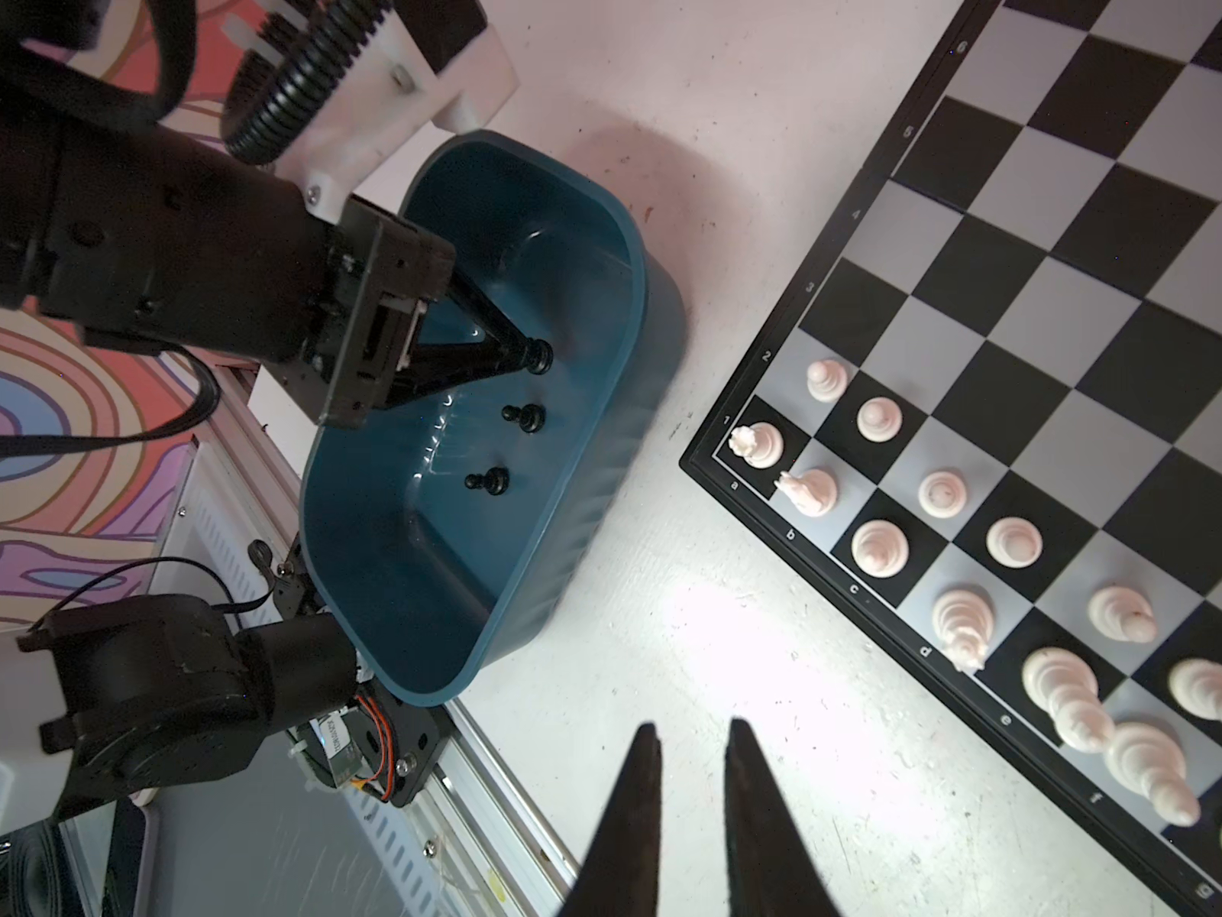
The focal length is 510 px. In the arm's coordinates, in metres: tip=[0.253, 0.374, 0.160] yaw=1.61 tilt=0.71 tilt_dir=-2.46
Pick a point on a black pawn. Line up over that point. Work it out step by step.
Black pawn: at (492, 482)
Spot straight below the gripper: (835, 607)
Gap right in the picture ~ -0.195 m
Gap up in the picture ~ 0.054 m
Picture right, in the arm's axes = (cos(yaw), sin(yaw)) = (cos(1.61), sin(1.61)) = (-0.039, 0.999)
Picture up, in the arm's axes = (-sin(yaw), cos(yaw)) = (-0.999, -0.039)
Move = gap right * picture right + gap up * picture up = -0.195 * (-0.039, 0.999) + 0.054 * (-0.999, -0.039) = (-0.046, -0.197) m
New position = tip + move = (0.253, 0.374) + (-0.046, -0.197) = (0.207, 0.177) m
Distance to move = sqrt((-0.046)**2 + (-0.197)**2) = 0.202 m
Lined up before moving (within 0.02 m)? 0.202 >= 0.02, so no
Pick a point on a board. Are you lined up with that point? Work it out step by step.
Board: at (1123, 265)
Spot straight below the gripper: (835, 607)
Gap right in the picture ~ 0.101 m
Gap up in the picture ~ 0.116 m
Picture right, in the arm's axes = (cos(yaw), sin(yaw)) = (cos(1.61), sin(1.61)) = (-0.039, 0.999)
Picture up, in the arm's axes = (-sin(yaw), cos(yaw)) = (-0.999, -0.039)
Move = gap right * picture right + gap up * picture up = 0.101 * (-0.039, 0.999) + 0.116 * (-0.999, -0.039) = (-0.120, 0.096) m
New position = tip + move = (0.253, 0.374) + (-0.120, 0.096) = (0.133, 0.470) m
Distance to move = sqrt((-0.120)**2 + 0.096**2) = 0.154 m
Lined up (within 0.02 m)? 0.154 >= 0.02, so no
